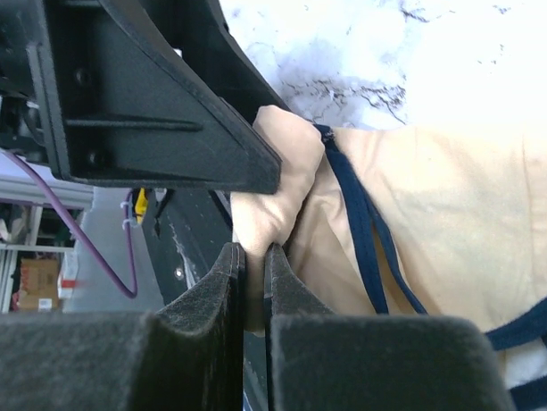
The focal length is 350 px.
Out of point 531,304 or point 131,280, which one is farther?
point 131,280

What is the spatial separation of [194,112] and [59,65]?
4.7 centimetres

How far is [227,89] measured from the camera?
0.185m

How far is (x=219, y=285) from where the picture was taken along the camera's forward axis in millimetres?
95

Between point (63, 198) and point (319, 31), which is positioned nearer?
point (319, 31)

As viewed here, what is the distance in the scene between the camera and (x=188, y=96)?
0.414 ft

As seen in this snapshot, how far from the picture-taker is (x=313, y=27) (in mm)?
216

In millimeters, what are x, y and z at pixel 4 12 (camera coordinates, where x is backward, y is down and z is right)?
(-138, -77, -107)

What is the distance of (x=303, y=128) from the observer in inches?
5.75

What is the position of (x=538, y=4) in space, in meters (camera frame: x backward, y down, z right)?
(-0.119, -0.068, 0.090)

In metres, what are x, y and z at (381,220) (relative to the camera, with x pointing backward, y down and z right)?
(-0.147, 0.006, 0.045)

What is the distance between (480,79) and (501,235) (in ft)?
0.194

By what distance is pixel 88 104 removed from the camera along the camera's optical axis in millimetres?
131

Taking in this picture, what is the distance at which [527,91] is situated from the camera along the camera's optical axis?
0.118 metres

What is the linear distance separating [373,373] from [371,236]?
12.0 centimetres

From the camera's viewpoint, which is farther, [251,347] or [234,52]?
[251,347]

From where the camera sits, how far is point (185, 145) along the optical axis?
0.133 metres

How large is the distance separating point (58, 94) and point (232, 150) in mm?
63

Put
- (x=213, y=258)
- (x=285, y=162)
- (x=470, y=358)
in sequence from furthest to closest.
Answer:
(x=213, y=258)
(x=285, y=162)
(x=470, y=358)

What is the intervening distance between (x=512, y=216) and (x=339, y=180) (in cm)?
6.7

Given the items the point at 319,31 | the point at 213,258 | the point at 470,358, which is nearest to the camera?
the point at 470,358

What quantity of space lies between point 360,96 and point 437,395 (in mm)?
167

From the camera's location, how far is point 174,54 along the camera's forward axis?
124mm
